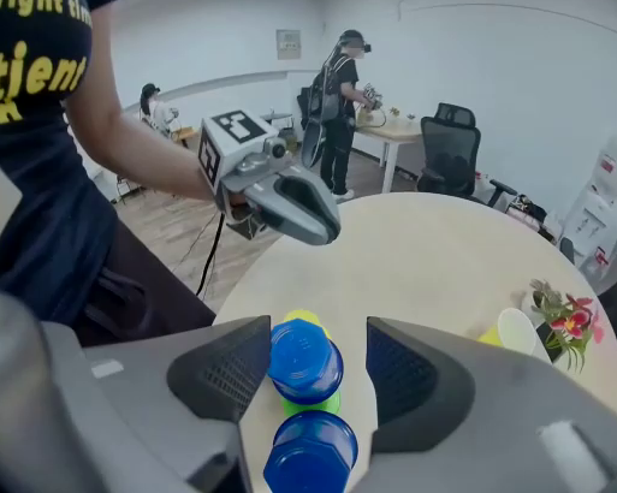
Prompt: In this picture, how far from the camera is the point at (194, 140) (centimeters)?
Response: 225.8 cm

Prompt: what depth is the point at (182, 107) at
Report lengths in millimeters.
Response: 2029 mm

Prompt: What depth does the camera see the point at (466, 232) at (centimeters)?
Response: 38.0 cm

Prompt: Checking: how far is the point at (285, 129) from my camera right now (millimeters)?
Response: 2995 mm

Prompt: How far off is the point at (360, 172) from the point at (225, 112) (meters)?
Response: 2.503 m

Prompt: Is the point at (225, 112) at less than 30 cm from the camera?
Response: yep

